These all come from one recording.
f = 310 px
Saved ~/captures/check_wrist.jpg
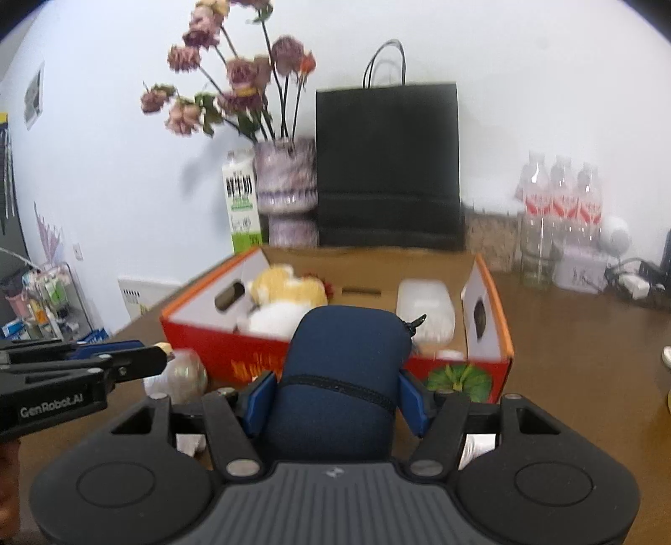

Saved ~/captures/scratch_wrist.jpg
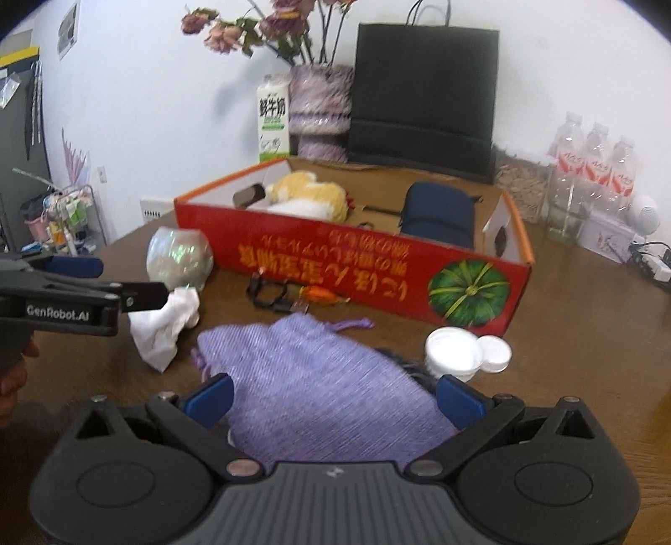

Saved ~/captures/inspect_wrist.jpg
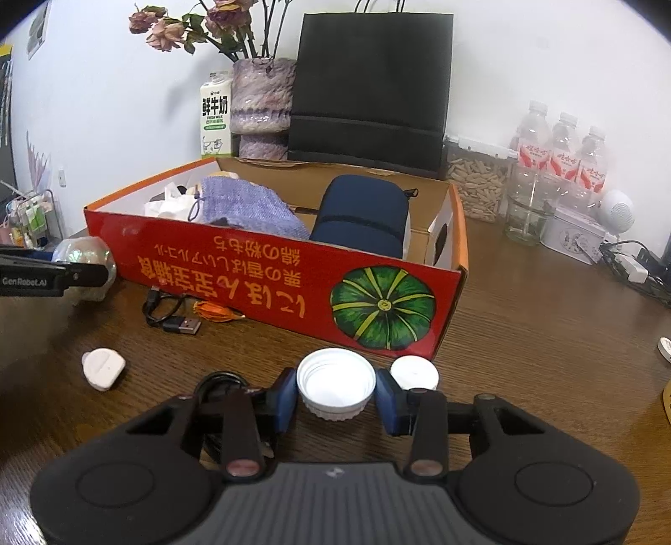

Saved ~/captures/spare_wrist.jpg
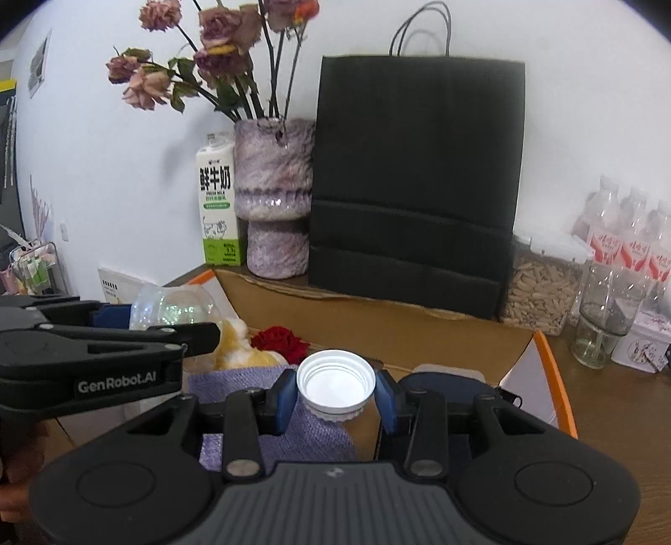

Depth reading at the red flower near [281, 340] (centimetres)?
27.8 centimeters.
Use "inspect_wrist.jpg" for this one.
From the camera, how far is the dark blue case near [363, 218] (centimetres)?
22.6 centimeters.
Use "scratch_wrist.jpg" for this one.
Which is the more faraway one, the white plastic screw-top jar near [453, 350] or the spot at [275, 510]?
The white plastic screw-top jar near [453, 350].
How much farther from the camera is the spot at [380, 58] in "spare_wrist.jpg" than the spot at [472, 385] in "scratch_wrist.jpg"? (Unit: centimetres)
9.6 centimeters.
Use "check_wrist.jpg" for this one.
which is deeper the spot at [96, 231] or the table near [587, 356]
The spot at [96, 231].
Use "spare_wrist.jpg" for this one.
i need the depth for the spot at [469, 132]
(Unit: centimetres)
28.5 centimeters.
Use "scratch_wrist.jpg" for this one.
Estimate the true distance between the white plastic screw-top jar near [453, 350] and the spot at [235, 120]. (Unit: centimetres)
84.3 centimeters.
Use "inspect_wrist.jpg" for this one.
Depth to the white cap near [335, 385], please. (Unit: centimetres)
13.6 centimeters.
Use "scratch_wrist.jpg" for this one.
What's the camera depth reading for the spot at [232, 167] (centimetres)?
82.3 centimeters.
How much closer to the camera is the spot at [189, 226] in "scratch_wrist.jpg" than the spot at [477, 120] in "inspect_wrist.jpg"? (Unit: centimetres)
16.6 centimeters.
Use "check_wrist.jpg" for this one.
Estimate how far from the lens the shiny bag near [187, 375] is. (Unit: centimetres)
25.6 centimeters.
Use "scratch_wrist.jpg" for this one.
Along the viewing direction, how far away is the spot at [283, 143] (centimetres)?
61.3 centimeters.
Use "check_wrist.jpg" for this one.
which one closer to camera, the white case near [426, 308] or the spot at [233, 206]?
The white case near [426, 308].
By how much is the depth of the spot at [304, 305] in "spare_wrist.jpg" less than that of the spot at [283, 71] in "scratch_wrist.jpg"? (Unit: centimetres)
29.6 centimeters.
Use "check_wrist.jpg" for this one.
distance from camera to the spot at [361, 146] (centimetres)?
49.6 centimeters.
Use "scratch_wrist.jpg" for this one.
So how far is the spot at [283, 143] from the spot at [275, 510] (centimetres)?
69.5 centimeters.
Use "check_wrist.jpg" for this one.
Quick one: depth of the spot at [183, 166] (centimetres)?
76.4 centimeters.
